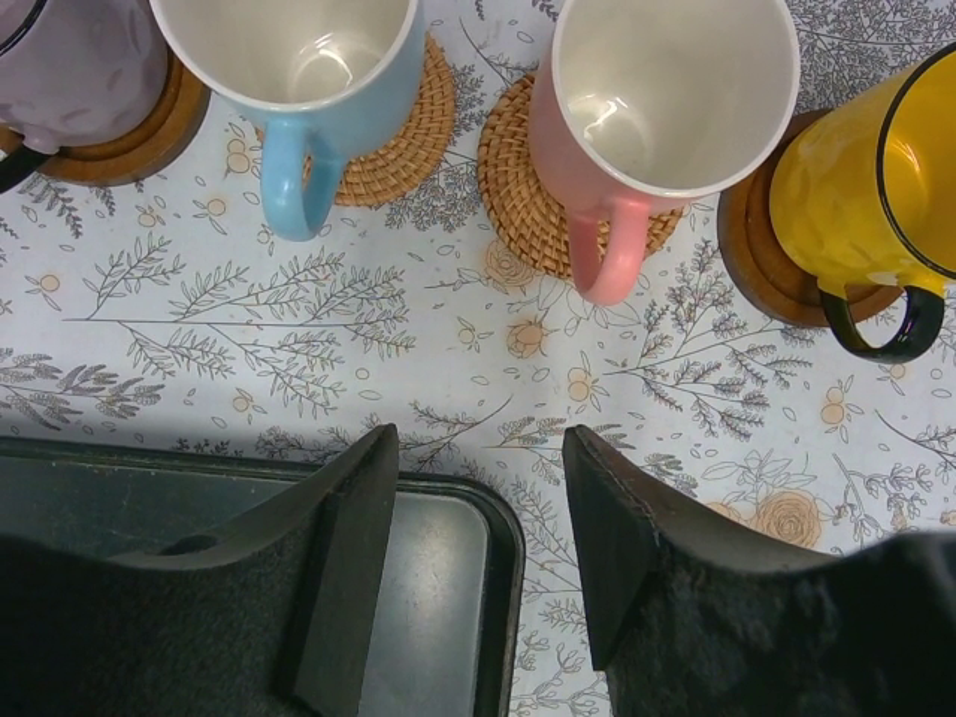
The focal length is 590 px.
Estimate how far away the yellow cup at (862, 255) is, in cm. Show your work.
Actual span ≈ 10.4 cm
Edge pixels: (862, 94), (862, 356)
Span in the image = 356 - 94 = 262 px
Depth = focal length × actual span / span in the image = 590 × 10.4 / 262 = 23.4 cm
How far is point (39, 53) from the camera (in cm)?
19.6
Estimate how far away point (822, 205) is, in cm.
24.1
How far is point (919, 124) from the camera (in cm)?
26.1
